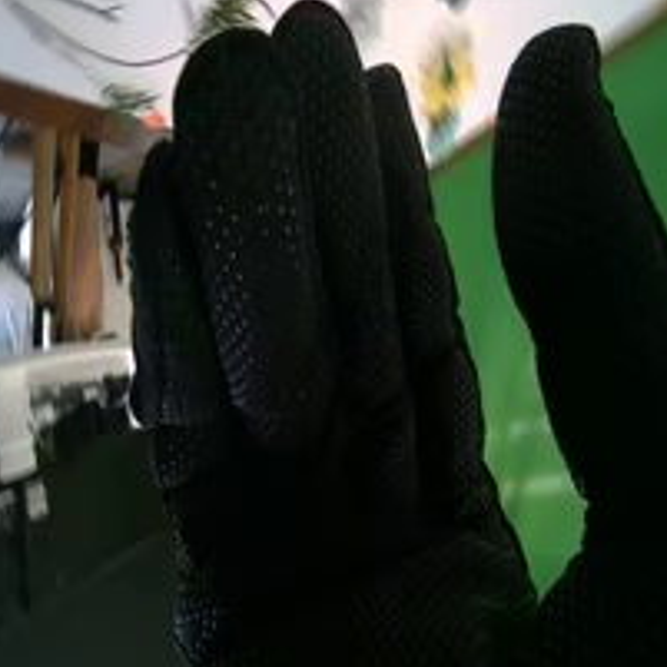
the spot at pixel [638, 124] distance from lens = 969 millimeters.
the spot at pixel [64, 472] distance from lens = 786 millimeters.
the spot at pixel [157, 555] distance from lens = 914 millimeters.
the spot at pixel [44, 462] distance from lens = 760 millimeters.
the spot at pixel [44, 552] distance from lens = 738 millimeters.
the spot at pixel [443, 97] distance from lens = 330 millimeters.
